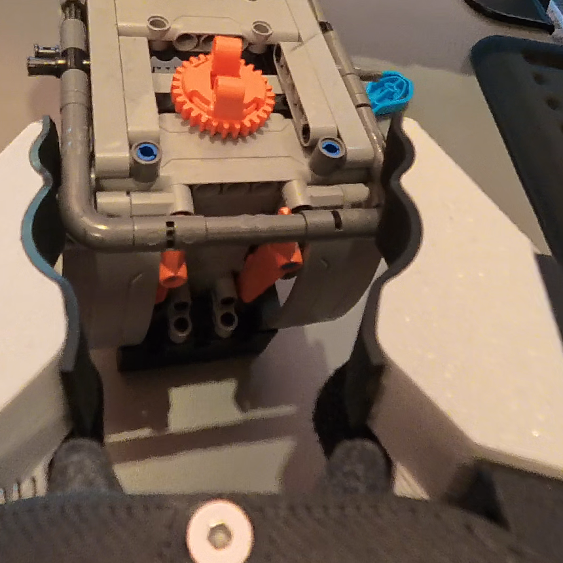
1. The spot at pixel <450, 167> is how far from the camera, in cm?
approx. 11.0 centimeters
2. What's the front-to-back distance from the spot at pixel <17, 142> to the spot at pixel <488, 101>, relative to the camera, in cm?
approx. 22.5 centimeters
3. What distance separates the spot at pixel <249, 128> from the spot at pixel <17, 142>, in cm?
approx. 5.4 centimeters
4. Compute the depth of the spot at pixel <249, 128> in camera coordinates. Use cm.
approx. 12.6 centimeters
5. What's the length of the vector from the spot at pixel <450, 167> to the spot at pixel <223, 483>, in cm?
approx. 13.7 centimeters
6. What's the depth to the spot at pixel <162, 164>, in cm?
approx. 11.8 centimeters
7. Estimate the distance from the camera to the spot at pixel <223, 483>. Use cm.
approx. 19.7 centimeters
